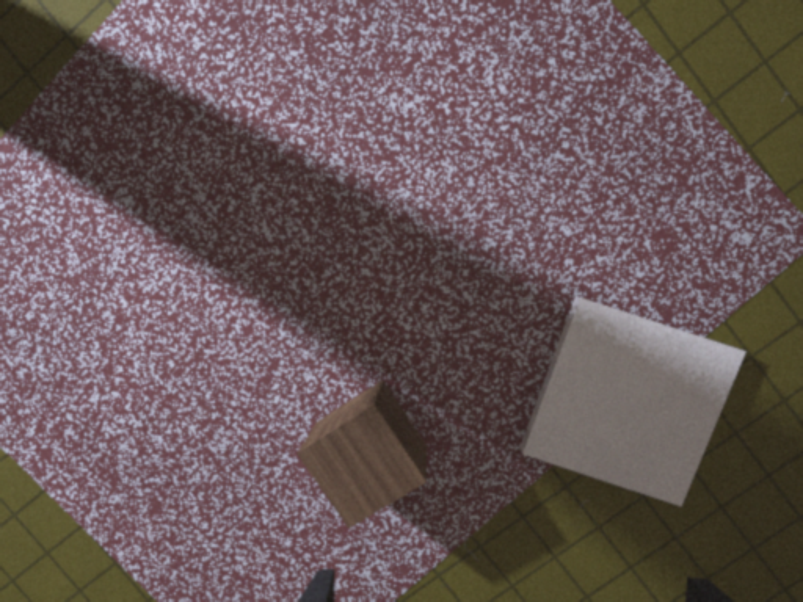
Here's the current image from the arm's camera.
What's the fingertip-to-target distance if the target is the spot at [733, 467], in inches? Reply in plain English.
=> From the fingertips, the distance to the spot at [733, 467] comes to 6.3 in.
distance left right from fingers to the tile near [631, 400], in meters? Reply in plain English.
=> The lateral offset of the tile near [631, 400] from the gripper fingertips is 0.068 m to the right.
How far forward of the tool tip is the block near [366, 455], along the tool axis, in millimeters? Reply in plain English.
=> The remaining forward travel before the fingers are even with the block near [366, 455] is 78 mm.
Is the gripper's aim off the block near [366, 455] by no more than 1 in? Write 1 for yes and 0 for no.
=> 0
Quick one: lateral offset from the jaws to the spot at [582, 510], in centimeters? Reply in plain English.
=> Centering the tool tip on the spot at [582, 510] calls for a sideways translation of 5.3 cm to the right.
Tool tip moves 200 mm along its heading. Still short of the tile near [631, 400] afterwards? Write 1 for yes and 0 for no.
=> 0
